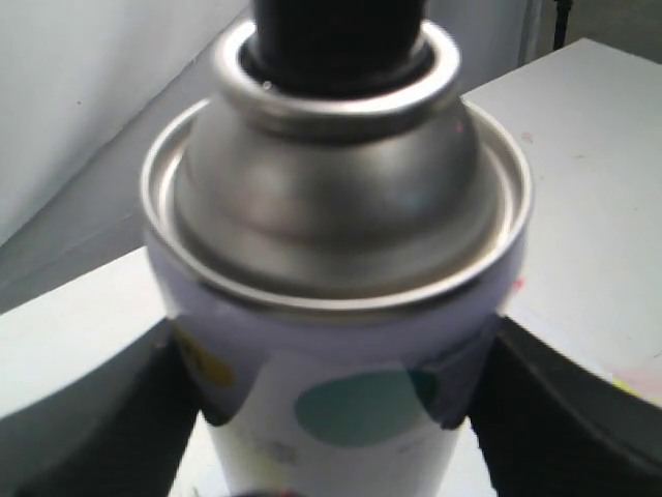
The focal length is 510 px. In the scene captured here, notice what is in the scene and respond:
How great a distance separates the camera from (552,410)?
80 mm

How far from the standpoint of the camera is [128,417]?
82mm

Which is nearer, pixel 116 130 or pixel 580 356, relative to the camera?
pixel 580 356

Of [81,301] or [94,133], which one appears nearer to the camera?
[81,301]

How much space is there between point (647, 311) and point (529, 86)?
0.391 metres

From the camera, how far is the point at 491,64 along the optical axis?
106.9cm

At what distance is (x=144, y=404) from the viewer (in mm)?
87

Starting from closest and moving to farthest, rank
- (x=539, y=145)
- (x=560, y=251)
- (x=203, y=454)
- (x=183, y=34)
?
(x=203, y=454) < (x=560, y=251) < (x=539, y=145) < (x=183, y=34)

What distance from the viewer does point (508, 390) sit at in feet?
0.308

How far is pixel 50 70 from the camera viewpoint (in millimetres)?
670

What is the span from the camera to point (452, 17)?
37.19 inches

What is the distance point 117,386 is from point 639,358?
1.476 feet

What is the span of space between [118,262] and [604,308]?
503mm

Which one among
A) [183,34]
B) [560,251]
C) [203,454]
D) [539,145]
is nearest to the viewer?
[203,454]

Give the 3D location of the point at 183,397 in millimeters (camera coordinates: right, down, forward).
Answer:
(-30, 35, 105)

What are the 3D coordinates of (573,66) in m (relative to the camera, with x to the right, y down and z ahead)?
(0.356, -0.231, 0.750)

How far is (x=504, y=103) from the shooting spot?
0.708 metres

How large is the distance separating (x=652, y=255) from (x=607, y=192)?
9.4 cm

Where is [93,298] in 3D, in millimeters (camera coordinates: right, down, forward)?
(-253, 78, 551)

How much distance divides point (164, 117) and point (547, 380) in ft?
2.651

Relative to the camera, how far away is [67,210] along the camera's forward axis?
79.9 centimetres

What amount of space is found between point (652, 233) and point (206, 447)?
1.520 ft
